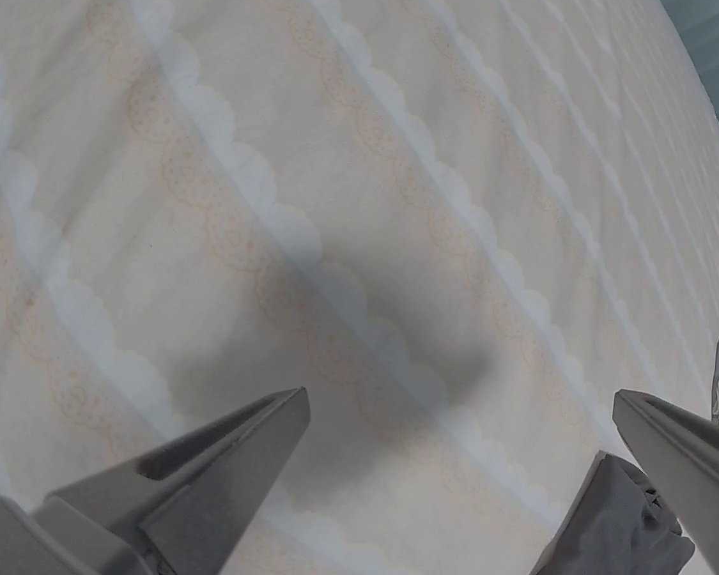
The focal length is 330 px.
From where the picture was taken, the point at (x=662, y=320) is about 234 millimetres away.
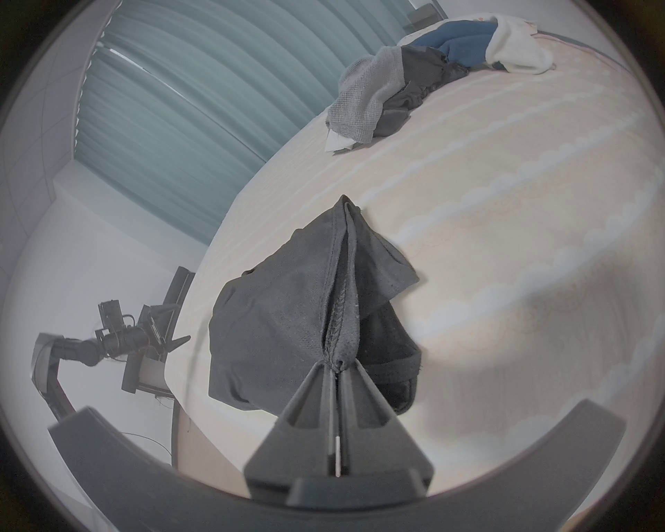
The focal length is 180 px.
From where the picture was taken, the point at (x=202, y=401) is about 239 millimetres away.
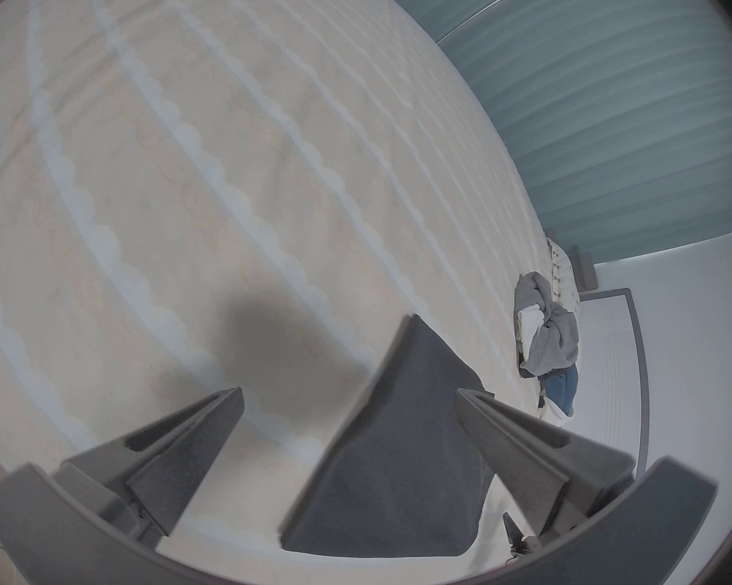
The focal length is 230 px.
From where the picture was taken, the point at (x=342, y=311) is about 162 millimetres away.
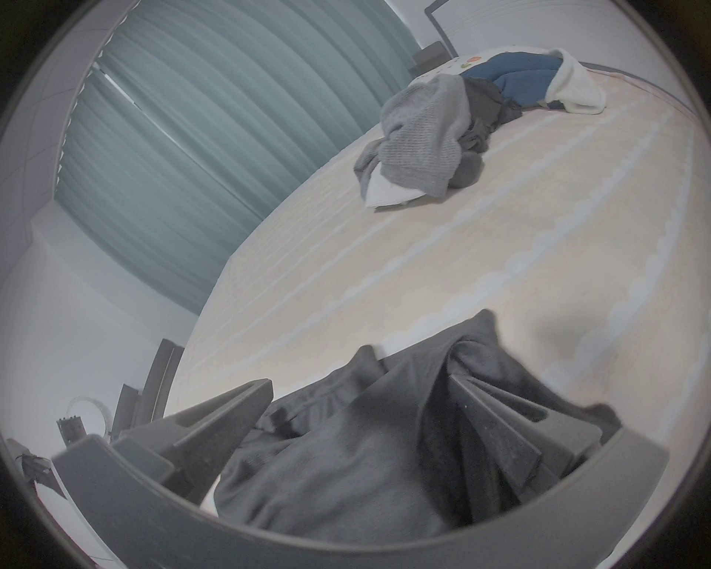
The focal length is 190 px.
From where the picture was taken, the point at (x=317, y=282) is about 265 millimetres away.
